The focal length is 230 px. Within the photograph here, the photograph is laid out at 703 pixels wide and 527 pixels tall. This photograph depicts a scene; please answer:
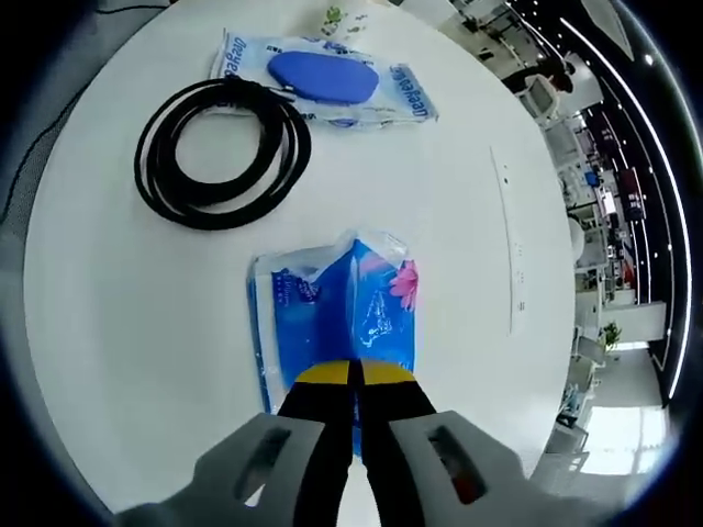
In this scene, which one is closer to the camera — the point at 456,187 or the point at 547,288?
the point at 456,187

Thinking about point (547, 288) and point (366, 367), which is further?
point (547, 288)

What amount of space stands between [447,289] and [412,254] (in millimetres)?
52

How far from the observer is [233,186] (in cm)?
12.7

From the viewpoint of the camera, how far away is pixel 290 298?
12.8 cm

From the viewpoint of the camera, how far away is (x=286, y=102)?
135 mm

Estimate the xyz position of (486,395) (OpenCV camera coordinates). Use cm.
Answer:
(16.4, 17.2, 22.2)

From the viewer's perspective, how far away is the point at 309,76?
0.155 metres

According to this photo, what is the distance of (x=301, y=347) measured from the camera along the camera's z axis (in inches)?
4.93

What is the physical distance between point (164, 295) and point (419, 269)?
7.50 inches

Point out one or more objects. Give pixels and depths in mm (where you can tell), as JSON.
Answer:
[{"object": "clear flat pouch", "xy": [330, 82]}, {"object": "blue plastic packet", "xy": [330, 313], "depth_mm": 122}, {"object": "black cable", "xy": [220, 148]}]

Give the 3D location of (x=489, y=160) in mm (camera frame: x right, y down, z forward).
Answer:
(203, -151, 289)

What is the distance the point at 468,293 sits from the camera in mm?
218

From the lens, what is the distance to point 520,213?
1.033 ft

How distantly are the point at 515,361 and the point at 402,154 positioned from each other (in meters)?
0.325

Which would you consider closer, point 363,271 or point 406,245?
point 363,271

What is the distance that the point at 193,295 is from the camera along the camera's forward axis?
0.113 metres

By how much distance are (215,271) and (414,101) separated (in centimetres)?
23.8
